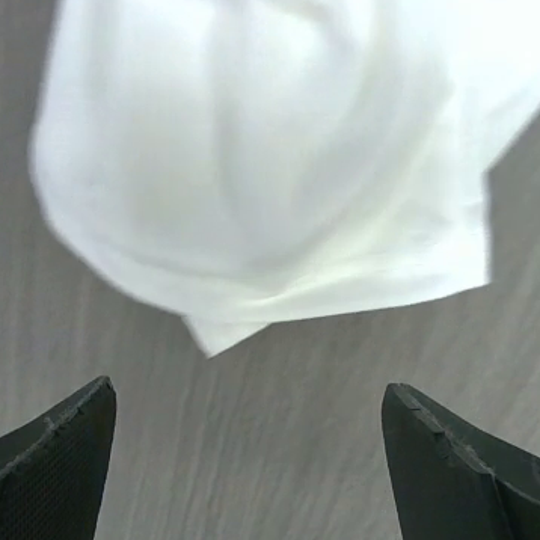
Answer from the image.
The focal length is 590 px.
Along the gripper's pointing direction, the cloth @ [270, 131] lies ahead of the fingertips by 70 mm.
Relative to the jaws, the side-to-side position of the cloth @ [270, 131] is 5 mm to the right.
